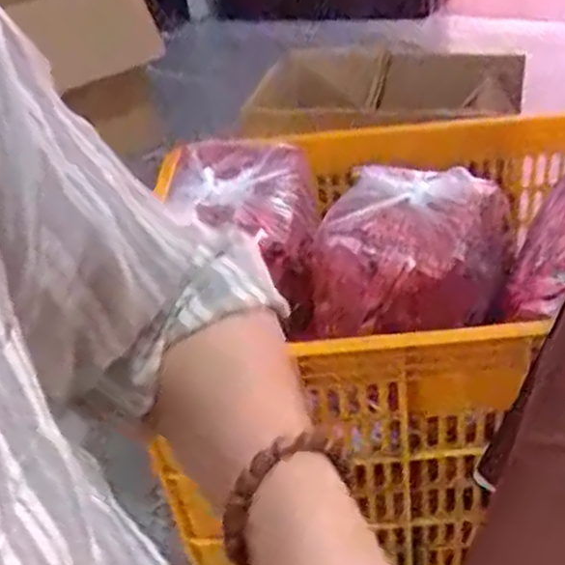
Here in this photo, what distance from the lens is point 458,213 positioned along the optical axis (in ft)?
2.444

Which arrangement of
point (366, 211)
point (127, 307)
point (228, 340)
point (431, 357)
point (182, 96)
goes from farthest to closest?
1. point (182, 96)
2. point (366, 211)
3. point (431, 357)
4. point (228, 340)
5. point (127, 307)

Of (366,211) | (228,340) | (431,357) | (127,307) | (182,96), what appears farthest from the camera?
(182,96)

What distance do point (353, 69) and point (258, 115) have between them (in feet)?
1.027

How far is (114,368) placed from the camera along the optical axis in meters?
0.327

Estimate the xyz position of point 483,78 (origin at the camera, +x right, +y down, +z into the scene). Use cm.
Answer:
(33.9, -34.3, 127.9)

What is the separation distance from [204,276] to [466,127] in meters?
0.812

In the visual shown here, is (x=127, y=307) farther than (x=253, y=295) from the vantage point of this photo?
No

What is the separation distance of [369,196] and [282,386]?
0.534 meters

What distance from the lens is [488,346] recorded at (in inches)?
27.51

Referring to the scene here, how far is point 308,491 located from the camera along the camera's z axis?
0.256 metres

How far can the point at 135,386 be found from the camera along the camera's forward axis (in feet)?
1.068

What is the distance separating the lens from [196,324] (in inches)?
12.97

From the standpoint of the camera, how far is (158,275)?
0.303m

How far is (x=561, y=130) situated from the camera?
3.340ft

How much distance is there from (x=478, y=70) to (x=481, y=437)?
74.0cm

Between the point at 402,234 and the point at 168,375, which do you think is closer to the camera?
the point at 168,375

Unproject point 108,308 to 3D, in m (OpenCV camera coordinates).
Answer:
(-0.063, 0.010, 0.284)

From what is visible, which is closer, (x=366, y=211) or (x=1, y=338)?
(x=1, y=338)

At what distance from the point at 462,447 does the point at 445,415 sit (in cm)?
5.3

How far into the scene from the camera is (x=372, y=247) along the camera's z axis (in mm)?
755

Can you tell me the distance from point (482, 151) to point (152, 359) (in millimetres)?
857

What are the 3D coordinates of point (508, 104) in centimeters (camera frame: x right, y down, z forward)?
(37.9, -29.8, 126.6)
